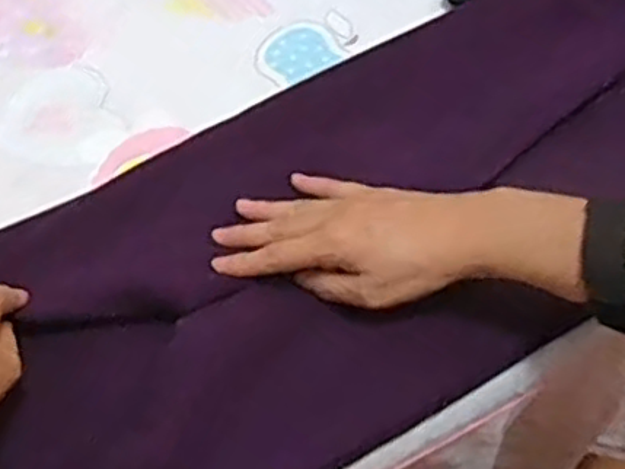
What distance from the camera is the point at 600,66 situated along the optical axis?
64.5cm

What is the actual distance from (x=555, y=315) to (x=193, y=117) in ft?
0.962

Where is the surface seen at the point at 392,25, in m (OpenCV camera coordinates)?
(0.062, -0.167, 0.685)

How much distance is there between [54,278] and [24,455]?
0.391ft

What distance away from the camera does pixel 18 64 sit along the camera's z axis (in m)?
0.654

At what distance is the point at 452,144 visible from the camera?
62.7 cm

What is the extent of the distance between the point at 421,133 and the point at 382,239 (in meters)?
0.153

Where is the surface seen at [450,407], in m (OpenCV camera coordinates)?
(0.083, 0.106, 0.526)

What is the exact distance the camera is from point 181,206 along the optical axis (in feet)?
1.850

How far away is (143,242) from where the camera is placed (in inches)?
21.63

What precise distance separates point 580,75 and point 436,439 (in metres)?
0.295

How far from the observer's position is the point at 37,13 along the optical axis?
68.5 cm

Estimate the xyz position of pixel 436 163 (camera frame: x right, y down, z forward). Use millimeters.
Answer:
(87, -51, 620)

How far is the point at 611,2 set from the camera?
2.161 ft

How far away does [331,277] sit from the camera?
516mm

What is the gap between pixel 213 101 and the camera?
642 millimetres

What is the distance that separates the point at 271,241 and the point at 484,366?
0.151m
